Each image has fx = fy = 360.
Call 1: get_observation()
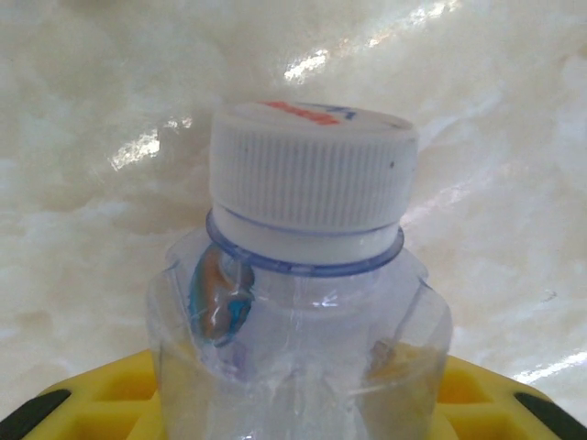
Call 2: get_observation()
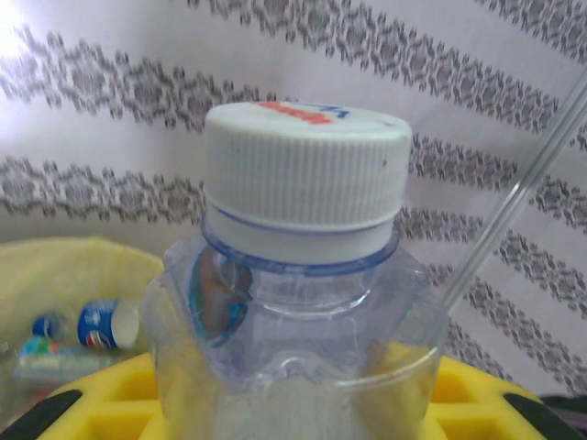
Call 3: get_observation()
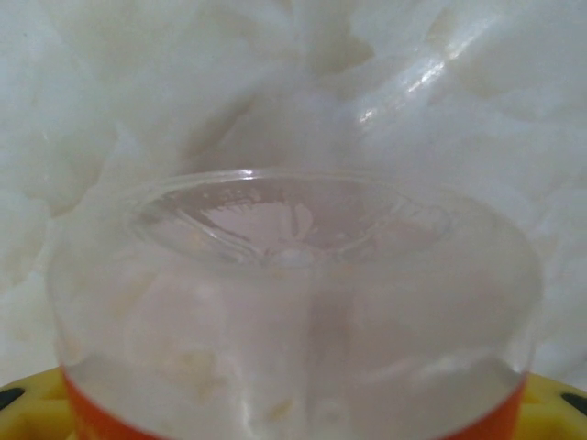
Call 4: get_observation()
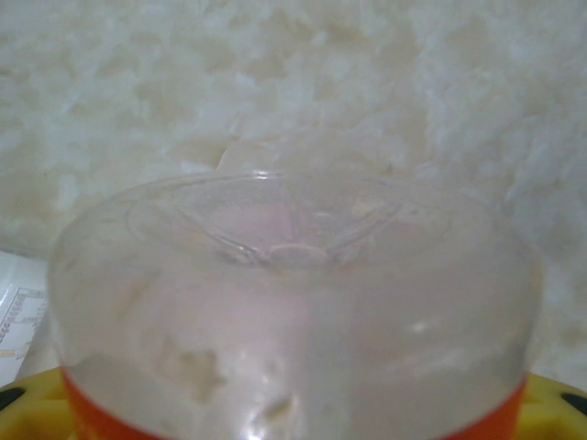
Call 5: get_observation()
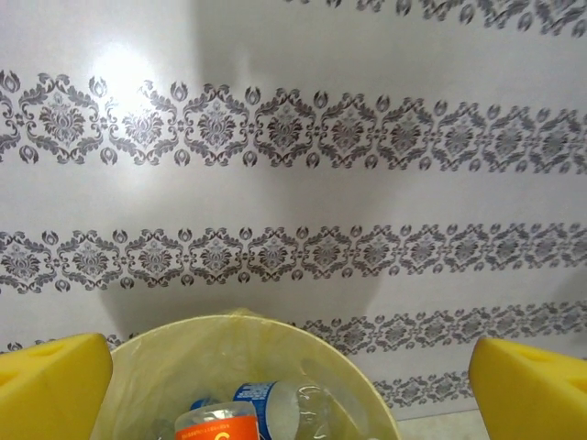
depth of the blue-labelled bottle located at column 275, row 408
Somewhere near 0.335 meters.
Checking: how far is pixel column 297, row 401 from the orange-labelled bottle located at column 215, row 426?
0.145 meters
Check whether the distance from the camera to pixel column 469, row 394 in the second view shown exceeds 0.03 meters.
yes
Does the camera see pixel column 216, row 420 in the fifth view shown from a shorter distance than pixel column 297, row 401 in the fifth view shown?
yes
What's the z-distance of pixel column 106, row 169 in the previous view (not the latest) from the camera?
Around 0.260 meters.
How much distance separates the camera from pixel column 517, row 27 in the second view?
I'd say 0.565 meters.
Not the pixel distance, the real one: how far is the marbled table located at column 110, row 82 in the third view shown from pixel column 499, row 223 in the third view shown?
Close to 0.100 meters.
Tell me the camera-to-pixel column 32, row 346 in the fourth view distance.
Maybe 0.231 meters.
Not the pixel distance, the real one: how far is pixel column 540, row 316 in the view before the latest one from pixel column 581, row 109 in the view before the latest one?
Around 0.213 meters, point to point.
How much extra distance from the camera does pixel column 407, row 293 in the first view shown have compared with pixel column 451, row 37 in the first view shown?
My estimate is 0.042 meters.
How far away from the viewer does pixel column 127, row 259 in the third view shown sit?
It's about 0.093 meters away.
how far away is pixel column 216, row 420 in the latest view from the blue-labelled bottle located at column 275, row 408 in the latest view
Estimated: 0.111 meters.
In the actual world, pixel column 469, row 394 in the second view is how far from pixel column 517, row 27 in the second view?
They're about 0.690 meters apart.
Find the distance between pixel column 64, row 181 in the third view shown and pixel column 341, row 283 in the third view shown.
Around 0.074 meters, point to point.
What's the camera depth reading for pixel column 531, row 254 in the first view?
0.149 meters.
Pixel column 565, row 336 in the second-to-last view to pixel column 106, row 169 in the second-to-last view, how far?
Best guess: 0.394 meters.
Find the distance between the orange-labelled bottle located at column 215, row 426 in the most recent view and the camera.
Roughly 0.236 meters from the viewpoint.
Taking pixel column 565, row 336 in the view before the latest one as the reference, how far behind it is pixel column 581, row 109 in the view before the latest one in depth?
Around 0.051 meters, I think.
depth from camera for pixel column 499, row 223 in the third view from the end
Pixel column 499, row 223 in the third view from the end sits about 0.090 meters away.
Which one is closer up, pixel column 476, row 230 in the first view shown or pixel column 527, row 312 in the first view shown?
Pixel column 476, row 230 in the first view shown is nearer the lens.
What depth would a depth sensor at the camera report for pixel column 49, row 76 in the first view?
Depth: 0.101 meters.
